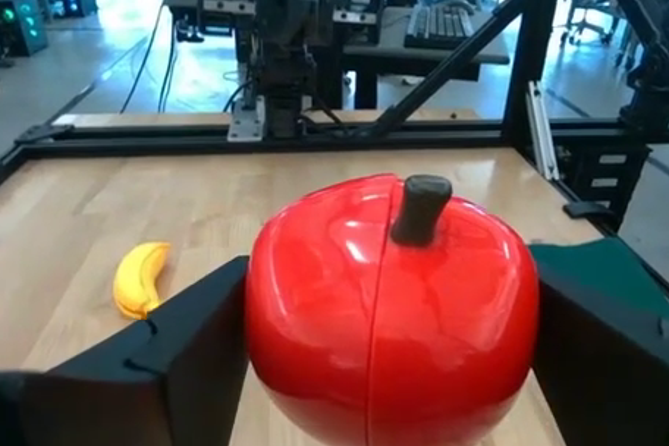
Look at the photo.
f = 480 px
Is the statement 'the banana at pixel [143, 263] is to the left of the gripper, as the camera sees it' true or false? true
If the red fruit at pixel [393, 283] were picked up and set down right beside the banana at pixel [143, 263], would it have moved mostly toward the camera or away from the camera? away from the camera
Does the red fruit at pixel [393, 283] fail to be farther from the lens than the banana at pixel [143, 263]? yes
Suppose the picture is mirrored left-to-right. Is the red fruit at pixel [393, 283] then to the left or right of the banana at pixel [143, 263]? left
